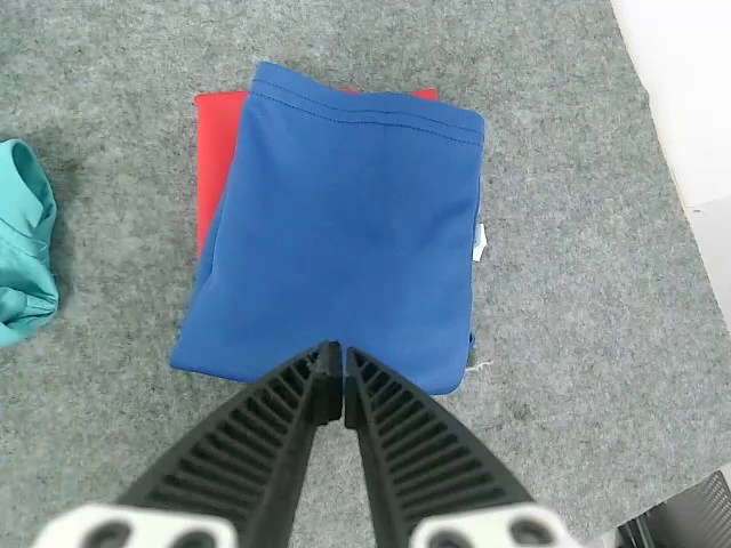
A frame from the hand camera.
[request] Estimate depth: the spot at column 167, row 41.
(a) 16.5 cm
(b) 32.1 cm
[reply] (b)
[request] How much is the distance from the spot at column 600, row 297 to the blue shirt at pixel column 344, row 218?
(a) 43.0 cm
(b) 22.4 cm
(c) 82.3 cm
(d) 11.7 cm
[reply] (b)
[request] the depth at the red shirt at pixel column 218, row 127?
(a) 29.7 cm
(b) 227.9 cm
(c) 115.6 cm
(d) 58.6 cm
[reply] (a)
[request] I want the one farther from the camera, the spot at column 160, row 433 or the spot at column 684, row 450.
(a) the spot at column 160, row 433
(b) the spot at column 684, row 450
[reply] (b)
